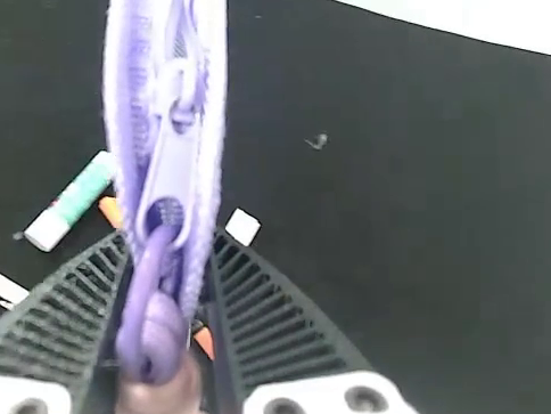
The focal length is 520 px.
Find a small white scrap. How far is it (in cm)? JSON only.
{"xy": [241, 226], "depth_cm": 39.7}
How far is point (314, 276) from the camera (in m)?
0.394
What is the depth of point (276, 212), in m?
0.409
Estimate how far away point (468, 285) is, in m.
0.423
